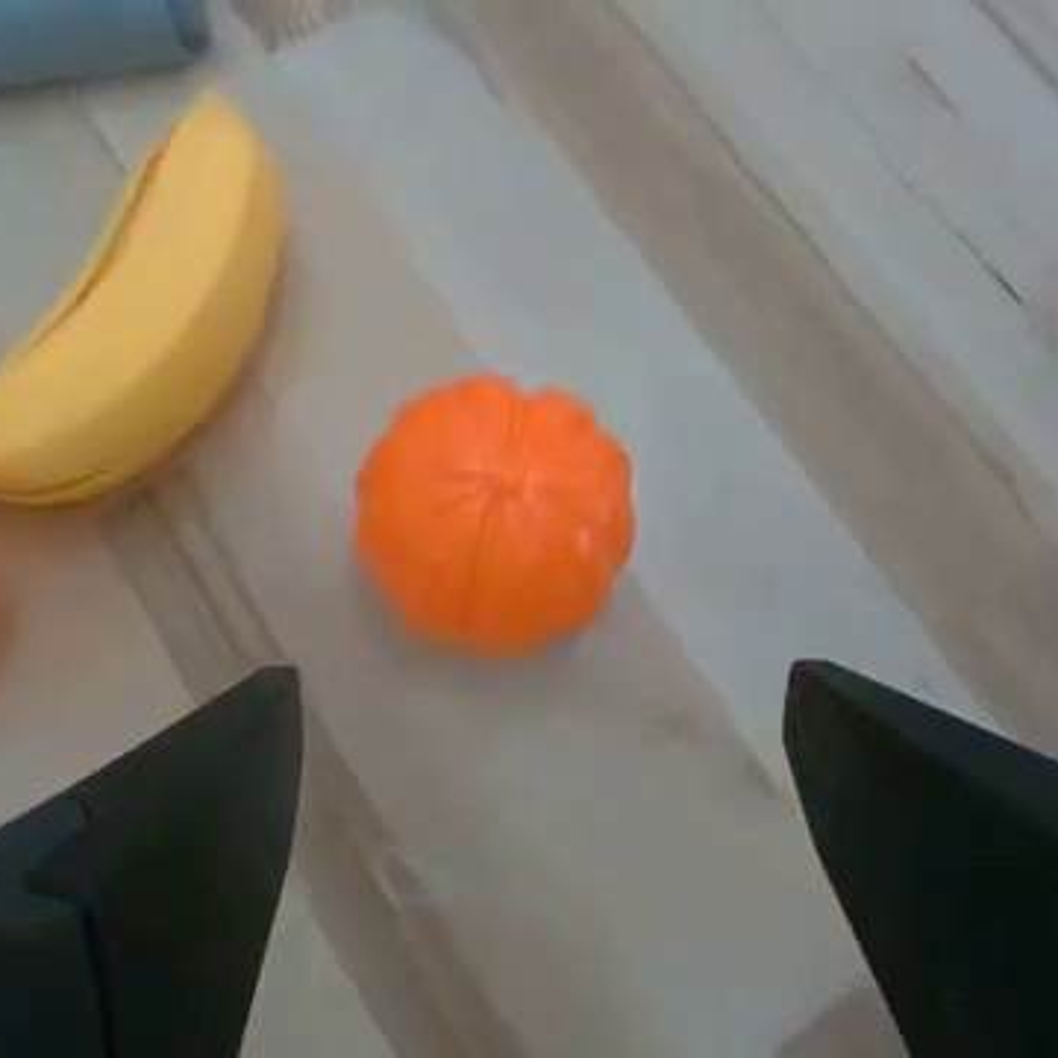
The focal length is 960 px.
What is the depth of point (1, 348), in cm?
20.7
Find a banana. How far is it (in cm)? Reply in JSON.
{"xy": [124, 315], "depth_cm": 17.5}
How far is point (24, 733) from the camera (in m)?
0.187
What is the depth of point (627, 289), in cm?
21.2
